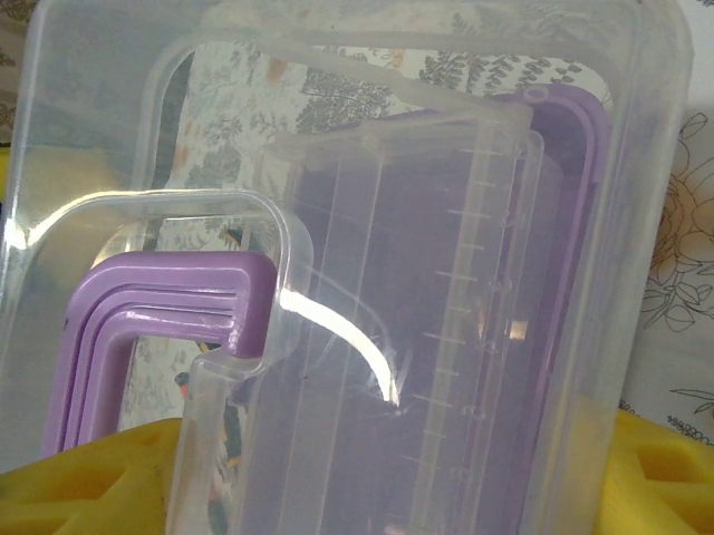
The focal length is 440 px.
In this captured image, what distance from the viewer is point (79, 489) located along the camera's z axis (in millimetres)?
63

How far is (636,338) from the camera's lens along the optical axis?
16.7 cm

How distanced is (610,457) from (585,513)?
0.013 metres

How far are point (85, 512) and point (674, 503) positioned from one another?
7.7 centimetres

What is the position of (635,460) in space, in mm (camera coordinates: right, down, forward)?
(42, 29, 65)

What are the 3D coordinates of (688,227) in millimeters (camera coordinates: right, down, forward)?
(123, -15, 161)

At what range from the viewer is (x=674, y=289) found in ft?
0.526

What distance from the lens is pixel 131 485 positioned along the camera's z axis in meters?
0.064

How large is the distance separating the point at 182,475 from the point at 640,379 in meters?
0.165

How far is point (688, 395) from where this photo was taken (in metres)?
0.153

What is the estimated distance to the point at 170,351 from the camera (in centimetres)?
55.5

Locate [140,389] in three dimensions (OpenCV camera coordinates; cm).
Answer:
(-32.0, 17.8, 62.9)

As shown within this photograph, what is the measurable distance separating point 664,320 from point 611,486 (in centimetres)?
12.8

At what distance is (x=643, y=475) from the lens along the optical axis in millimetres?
62

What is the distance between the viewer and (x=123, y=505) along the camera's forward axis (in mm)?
59

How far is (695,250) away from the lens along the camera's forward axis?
158 mm
